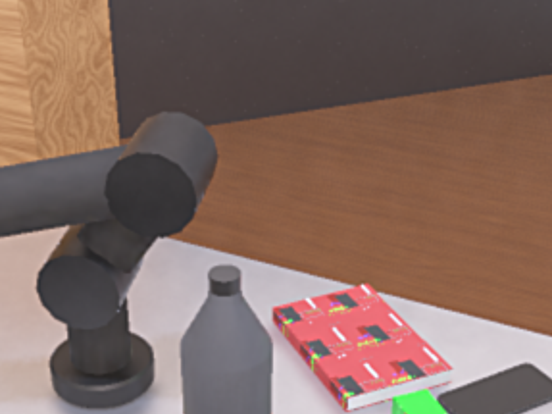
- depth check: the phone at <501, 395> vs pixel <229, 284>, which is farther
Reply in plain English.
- In terms of distance to the camera, between the phone at <501, 395> and pixel <229, 284> the larger belongs to the phone at <501, 395>.
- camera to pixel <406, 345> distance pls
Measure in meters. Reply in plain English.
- The photo places pixel <406, 345> at a depth of 1.28 meters.
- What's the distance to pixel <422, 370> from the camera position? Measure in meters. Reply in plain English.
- The camera depth at pixel <422, 370> is 1.23 meters.
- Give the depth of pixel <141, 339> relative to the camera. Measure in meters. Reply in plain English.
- Seen from the camera, pixel <141, 339> lies at a depth of 1.26 meters.
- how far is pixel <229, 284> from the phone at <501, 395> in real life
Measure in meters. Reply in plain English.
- From the phone at <501, 395> to pixel <229, 284> it is 0.49 meters.
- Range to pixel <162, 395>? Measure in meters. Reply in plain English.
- The photo places pixel <162, 395> at a depth of 1.22 meters.
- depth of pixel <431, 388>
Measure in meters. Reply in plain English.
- Looking through the camera, pixel <431, 388> is about 1.24 meters away.
